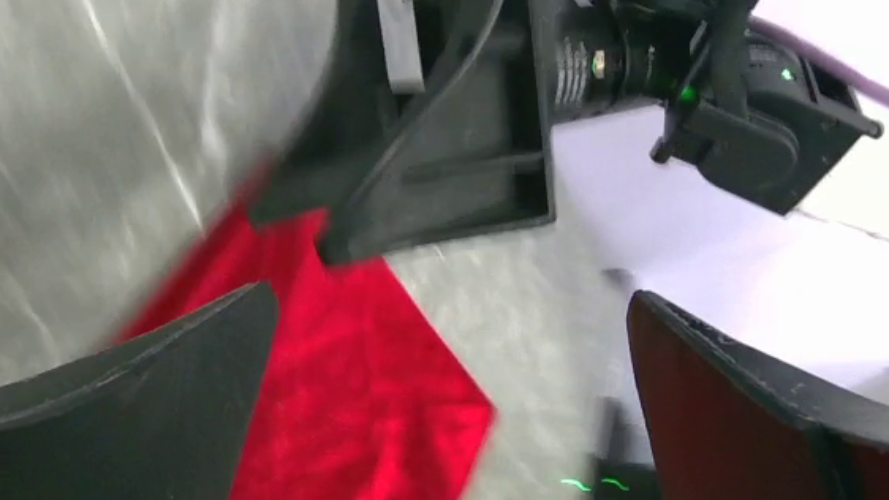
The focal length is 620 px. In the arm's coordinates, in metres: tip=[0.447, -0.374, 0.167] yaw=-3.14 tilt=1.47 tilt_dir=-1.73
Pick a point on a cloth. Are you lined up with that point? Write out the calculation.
Cloth: at (370, 421)
Going straight down, the gripper lands at: (91, 378)
Offset right in the image ≈ 0.152 m
Offset up in the image ≈ 0.013 m (measured in the arm's xy plane; from this camera angle, the point appears below the landing spot)
Image right, in the arm's axes = (cos(yaw), sin(yaw)) = (cos(-3.14), sin(-3.14)) = (-1.000, -0.002)
Image up, in the arm's axes = (-sin(yaw), cos(yaw)) = (0.002, -1.000)
Move = offset right · image right + offset up · image up = 0.152 · (-1.000, -0.002) + 0.013 · (0.002, -1.000) = (-0.152, -0.013) m
Goal = tip + move = (0.447, -0.374) + (-0.152, -0.013) = (0.295, -0.387) m
Length of the move = √((-0.152)² + (-0.013)²) = 0.153 m
Lined up (within 0.02 m)? 0.153 ≥ 0.02, so no
